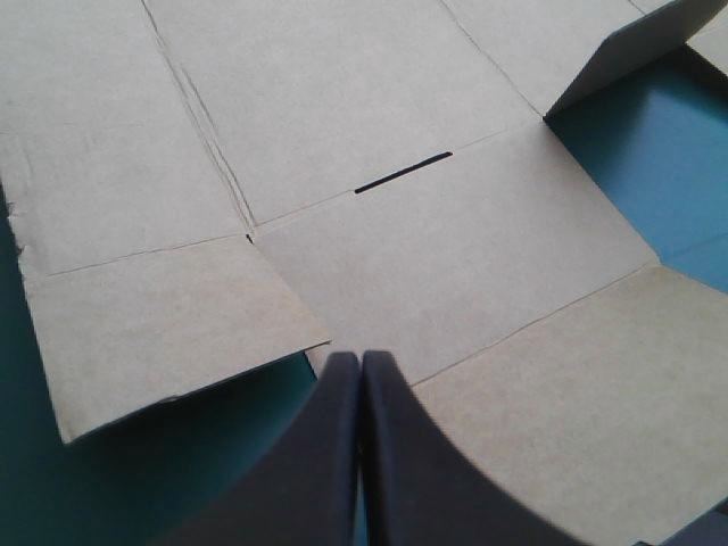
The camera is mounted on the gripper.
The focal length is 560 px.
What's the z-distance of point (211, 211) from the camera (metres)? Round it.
0.29m
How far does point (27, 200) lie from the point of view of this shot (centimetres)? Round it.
28cm
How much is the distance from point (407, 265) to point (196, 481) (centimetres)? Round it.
13cm
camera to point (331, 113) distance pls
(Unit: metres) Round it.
0.33m
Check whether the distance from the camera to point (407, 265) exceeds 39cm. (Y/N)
N
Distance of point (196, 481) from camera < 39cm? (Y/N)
Y
